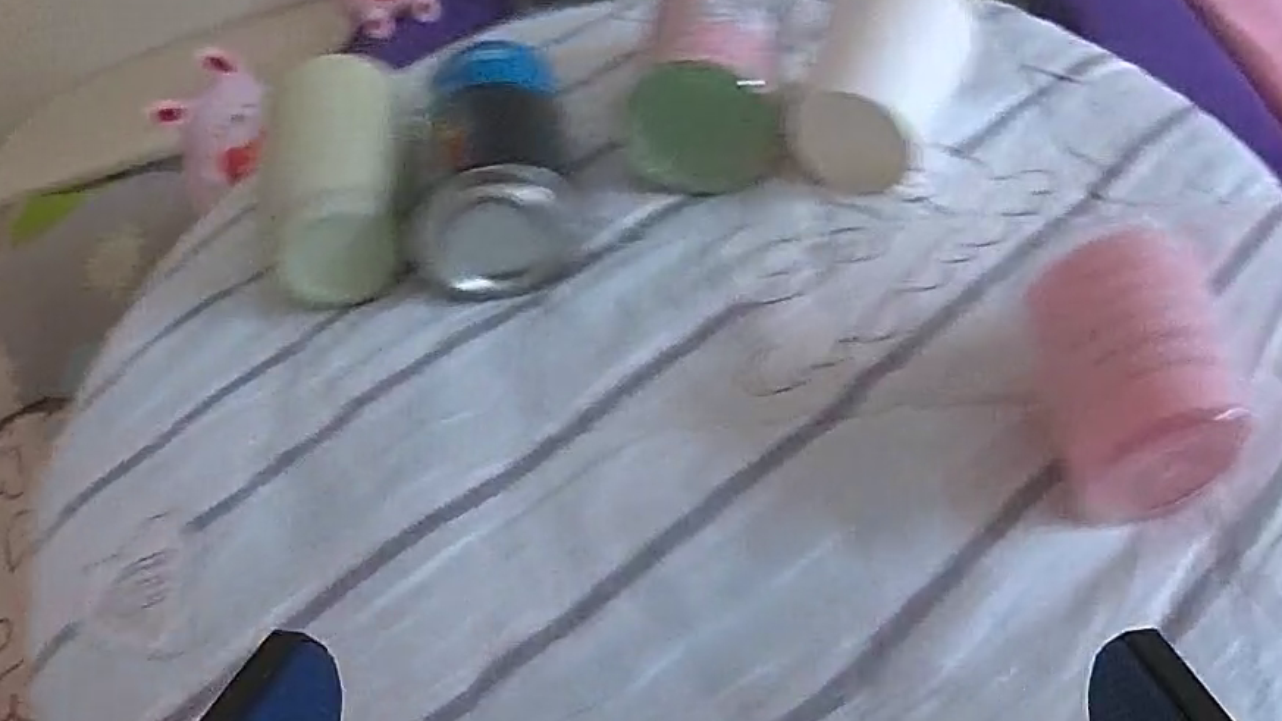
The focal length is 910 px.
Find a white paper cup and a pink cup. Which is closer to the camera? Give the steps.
White paper cup: at (895, 50), depth ≈ 33.9 cm
Pink cup: at (1149, 414), depth ≈ 21.4 cm
Depths: 21.4 < 33.9
Closer: pink cup
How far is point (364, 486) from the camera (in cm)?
29.9
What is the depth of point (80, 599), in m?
0.280
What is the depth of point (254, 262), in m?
0.406
